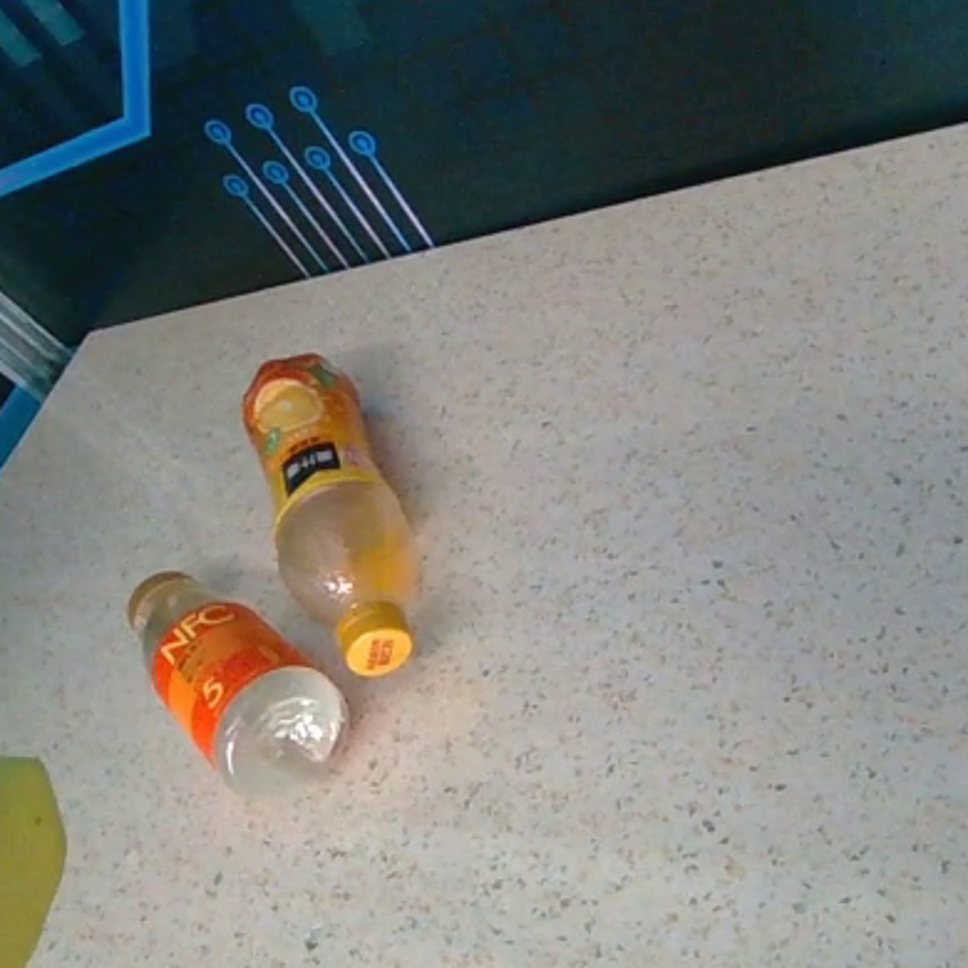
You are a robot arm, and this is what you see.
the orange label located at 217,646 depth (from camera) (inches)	16.6
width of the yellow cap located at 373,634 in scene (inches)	1.1
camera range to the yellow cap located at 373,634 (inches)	15.9
